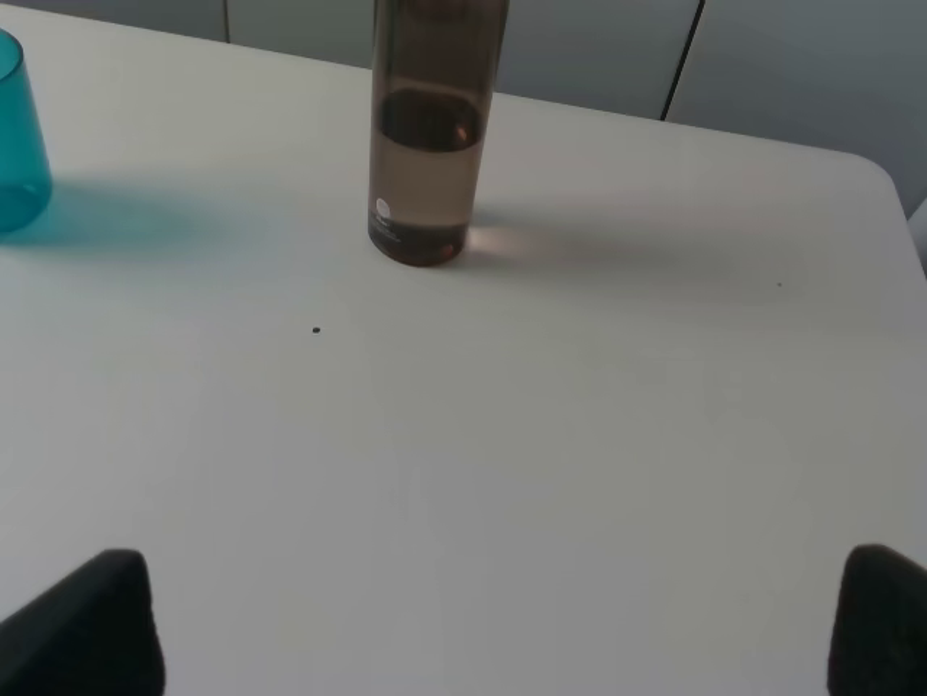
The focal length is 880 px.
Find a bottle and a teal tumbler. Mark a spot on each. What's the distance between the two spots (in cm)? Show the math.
Bottle: at (436, 47), depth ~ 41.4 cm
Teal tumbler: at (23, 163), depth ~ 48.2 cm
Difference in the image plane ~ 22.9 cm
Depth difference = 48.2 - 41.4 = 6.8 cm
Straight-line distance = sqrt(difference in the image plane**2 + depth difference**2) = sqrt(22.9**2 + 6.8**2) = 23.9 cm
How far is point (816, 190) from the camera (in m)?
0.640
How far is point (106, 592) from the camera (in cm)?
11.1
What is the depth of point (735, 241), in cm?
58.7
